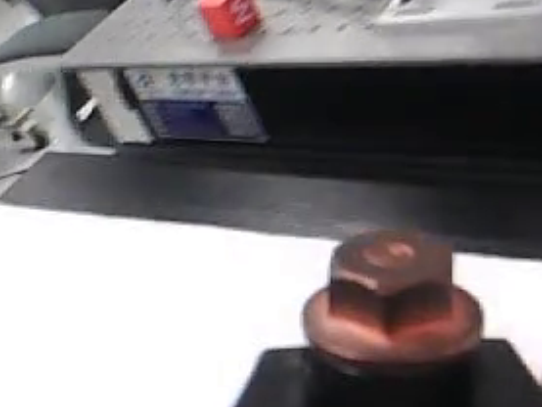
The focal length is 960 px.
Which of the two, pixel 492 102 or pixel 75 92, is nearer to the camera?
pixel 492 102

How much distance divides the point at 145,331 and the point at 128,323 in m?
0.014

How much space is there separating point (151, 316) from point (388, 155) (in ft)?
0.475

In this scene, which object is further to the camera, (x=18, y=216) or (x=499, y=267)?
(x=18, y=216)

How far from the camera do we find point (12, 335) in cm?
50.3

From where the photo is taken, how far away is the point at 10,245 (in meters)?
0.558

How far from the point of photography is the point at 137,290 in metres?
0.492

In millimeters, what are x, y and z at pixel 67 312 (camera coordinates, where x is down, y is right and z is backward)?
(54, -100, -499)

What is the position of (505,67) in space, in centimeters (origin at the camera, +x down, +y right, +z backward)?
(-6.6, 11.3, -45.4)

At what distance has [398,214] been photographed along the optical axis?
0.461m

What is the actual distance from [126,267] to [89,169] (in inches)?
4.02

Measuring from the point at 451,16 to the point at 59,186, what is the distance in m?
0.251

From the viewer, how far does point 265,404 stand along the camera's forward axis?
0.109 meters

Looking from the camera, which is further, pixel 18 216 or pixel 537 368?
pixel 18 216

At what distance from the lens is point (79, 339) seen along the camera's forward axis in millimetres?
482

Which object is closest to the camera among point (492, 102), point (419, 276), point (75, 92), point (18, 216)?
point (419, 276)

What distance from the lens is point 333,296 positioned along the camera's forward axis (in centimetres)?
10.9

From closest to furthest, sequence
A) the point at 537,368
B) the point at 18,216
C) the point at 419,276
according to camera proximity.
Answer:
the point at 419,276 < the point at 537,368 < the point at 18,216

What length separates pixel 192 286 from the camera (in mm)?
477

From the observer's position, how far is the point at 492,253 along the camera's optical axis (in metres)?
0.422

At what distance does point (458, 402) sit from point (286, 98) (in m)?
0.453

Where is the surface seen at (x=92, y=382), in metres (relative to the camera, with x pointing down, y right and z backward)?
(0.081, -0.080, -0.458)

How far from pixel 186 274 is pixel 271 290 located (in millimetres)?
51
